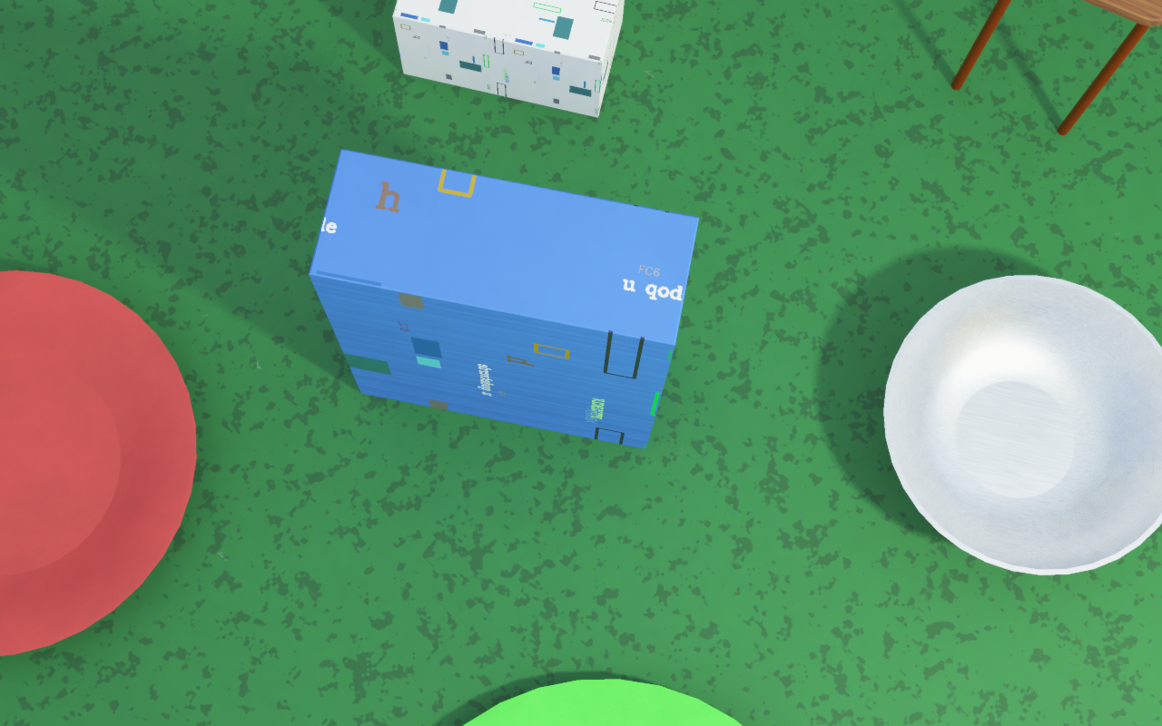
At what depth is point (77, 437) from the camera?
93.5 cm

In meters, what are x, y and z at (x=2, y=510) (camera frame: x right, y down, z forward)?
(-0.333, 0.085, 0.923)

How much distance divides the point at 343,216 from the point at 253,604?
27.9 cm

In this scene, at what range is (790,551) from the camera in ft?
3.052

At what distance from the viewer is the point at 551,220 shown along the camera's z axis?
746mm

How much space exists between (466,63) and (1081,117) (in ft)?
1.270

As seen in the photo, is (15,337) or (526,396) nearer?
(526,396)

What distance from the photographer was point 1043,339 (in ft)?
3.125

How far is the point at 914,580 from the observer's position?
92.7 cm

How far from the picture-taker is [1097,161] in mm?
1000

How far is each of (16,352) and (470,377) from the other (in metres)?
0.287

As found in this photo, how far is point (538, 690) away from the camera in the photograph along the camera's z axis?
89.1 cm

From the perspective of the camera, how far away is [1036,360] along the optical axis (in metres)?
0.957

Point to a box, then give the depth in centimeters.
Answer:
[502,296], 73.6 centimeters

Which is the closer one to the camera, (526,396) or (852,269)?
(526,396)

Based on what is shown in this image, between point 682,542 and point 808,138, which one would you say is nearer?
point 682,542

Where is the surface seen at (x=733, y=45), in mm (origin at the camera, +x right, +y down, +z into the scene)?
(96, -201, 1016)

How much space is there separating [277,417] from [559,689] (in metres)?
0.230
